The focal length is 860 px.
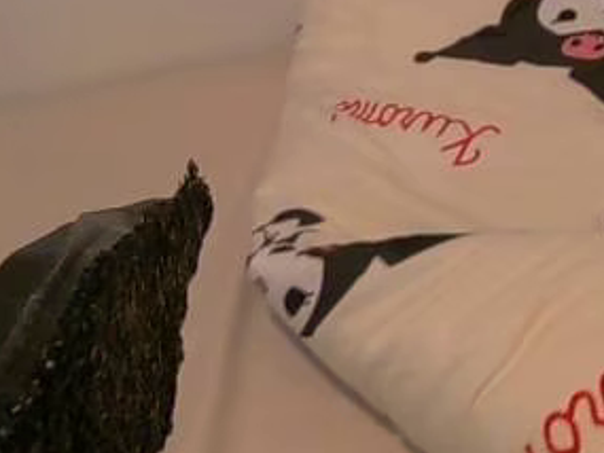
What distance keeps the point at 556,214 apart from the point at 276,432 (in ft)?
0.726

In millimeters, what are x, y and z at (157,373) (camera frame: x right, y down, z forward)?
(-15, 15, 95)

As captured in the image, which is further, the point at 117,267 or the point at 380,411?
the point at 380,411

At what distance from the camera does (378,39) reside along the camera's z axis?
2.513 ft

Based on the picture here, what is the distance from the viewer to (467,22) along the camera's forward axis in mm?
750

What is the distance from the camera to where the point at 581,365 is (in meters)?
0.382

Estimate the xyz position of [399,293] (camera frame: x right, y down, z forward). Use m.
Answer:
(0.052, 0.035, 0.457)

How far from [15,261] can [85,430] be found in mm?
18

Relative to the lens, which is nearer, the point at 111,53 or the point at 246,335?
the point at 246,335

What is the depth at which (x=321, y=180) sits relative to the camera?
0.629 metres

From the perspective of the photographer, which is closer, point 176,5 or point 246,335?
point 246,335

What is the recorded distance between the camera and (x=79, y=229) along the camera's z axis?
88 millimetres

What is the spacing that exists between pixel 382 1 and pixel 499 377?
1.606 feet

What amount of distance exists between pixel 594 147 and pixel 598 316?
0.226m

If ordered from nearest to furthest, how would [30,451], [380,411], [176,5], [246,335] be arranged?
[30,451], [380,411], [246,335], [176,5]

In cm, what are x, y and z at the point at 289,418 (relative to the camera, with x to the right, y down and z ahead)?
(-0.7, 11.5, 53.5)

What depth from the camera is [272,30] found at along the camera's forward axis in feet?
2.932

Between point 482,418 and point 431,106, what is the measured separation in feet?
1.061

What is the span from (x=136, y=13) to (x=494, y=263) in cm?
57.7

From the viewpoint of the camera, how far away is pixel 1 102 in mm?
961

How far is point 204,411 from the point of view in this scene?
0.558 m

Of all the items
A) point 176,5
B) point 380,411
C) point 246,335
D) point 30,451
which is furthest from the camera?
point 176,5

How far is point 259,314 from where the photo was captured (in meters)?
0.606
